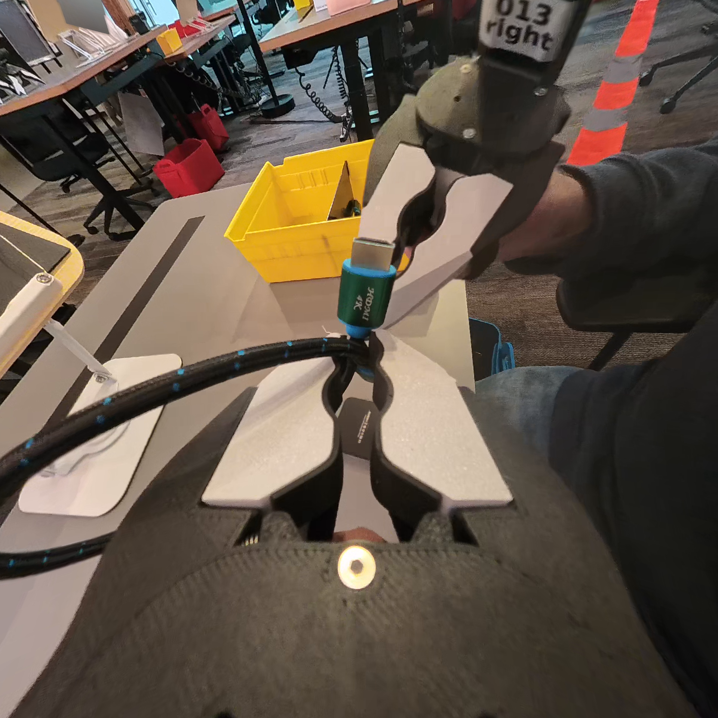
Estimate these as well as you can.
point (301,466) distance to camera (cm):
7
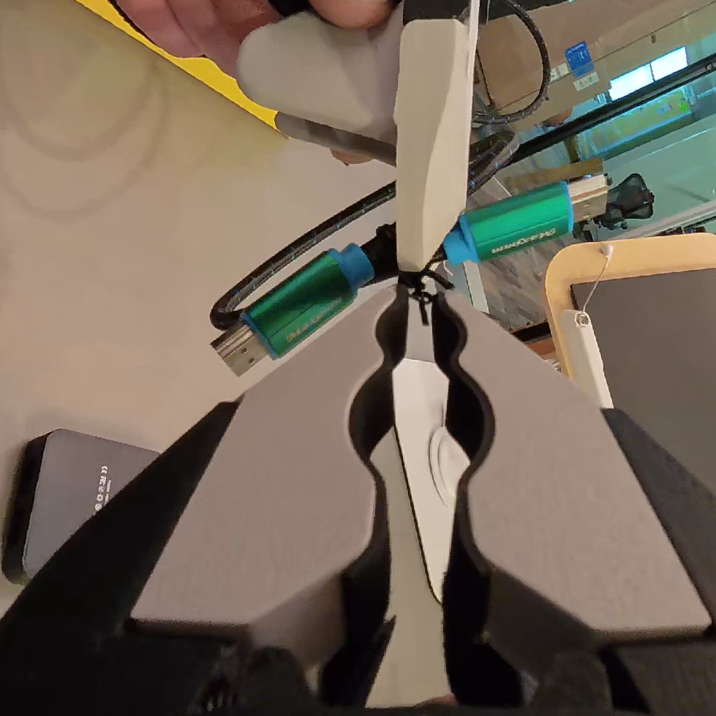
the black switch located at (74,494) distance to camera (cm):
26
